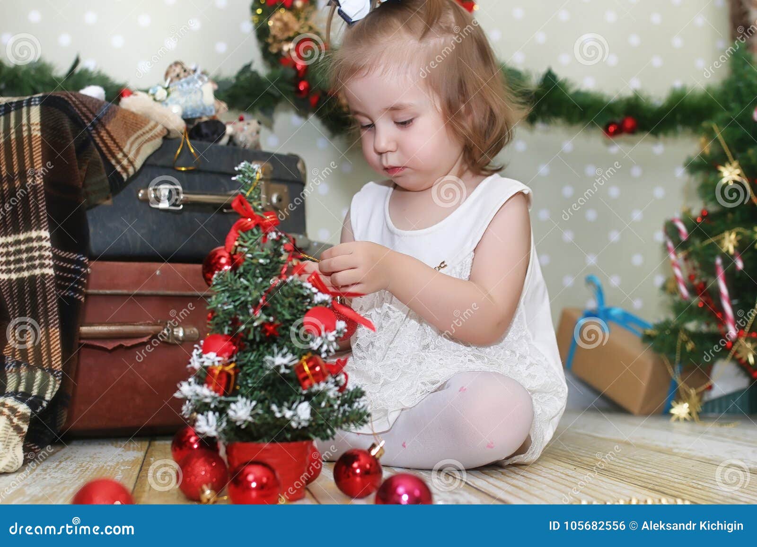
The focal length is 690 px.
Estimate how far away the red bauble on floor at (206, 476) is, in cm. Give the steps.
Opposite edges: (203, 449), (203, 503)
True size ≈ 5.7 cm
Size in pixels = 503 - 449 = 54 px
Distance from the camera = focal length × true size / size in pixels = 690 × 5.7 / 54 = 72.8 cm
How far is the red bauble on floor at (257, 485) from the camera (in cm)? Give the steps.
Opposite edges: (228, 484), (279, 484)
True size ≈ 4.9 cm
Size in pixels = 279 - 228 = 51 px
Distance from the camera = focal length × true size / size in pixels = 690 × 4.9 / 51 = 66.3 cm
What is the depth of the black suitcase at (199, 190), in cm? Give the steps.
Opposite edges: (88, 211), (305, 211)
True size ≈ 38.4 cm
Size in pixels = 305 - 88 = 217 px
Distance from the camera = focal length × true size / size in pixels = 690 × 38.4 / 217 = 122.1 cm
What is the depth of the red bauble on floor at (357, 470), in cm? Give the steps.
Opposite edges: (357, 448), (357, 499)
True size ≈ 5.4 cm
Size in pixels = 499 - 448 = 51 px
Distance from the camera = focal length × true size / size in pixels = 690 × 5.4 / 51 = 73.1 cm
